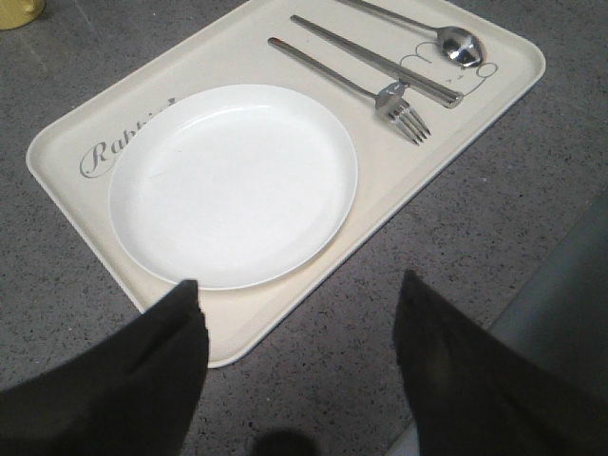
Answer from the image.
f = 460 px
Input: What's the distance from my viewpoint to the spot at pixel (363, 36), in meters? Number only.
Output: 0.440
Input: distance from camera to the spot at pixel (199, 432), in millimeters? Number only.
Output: 270
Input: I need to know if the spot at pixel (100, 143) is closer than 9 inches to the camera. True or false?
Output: false
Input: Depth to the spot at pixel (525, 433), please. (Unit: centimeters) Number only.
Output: 6.7
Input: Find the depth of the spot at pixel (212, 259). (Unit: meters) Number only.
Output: 0.326
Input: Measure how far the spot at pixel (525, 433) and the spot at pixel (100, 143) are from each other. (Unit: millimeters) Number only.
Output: 397
